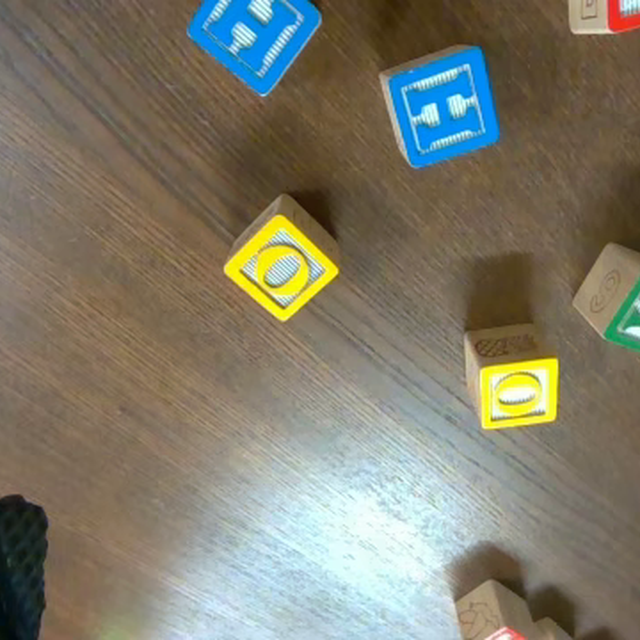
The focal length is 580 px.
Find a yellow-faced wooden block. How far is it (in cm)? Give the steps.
Pixel: (512, 363)
Edges: (508, 328), (517, 425)
Span in pixels = sqrt((517 - 508)^2 + (425 - 328)^2) = 97 px
Actual span: about 4.0 cm
Depth = focal length * actual span / span in pixels = 580 * 4.0 / 97 = 23.9 cm
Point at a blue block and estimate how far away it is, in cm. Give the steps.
Pixel: (441, 100)
Edges: (393, 123), (489, 90)
Span in pixels = sqrt((489 - 393)^2 + (123 - 90)^2) = 102 px
Actual span: about 3.1 cm
Depth = focal length * actual span / span in pixels = 580 * 3.1 / 102 = 17.6 cm
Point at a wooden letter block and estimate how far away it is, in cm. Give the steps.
Pixel: (283, 258)
Edges: (249, 226), (316, 293)
Span in pixels = sqrt((316 - 249)^2 + (293 - 226)^2) = 95 px
Actual span: about 3.3 cm
Depth = focal length * actual span / span in pixels = 580 * 3.3 / 95 = 20.1 cm
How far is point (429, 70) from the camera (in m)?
0.177
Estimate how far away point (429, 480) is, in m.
0.287
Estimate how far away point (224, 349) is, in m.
0.255
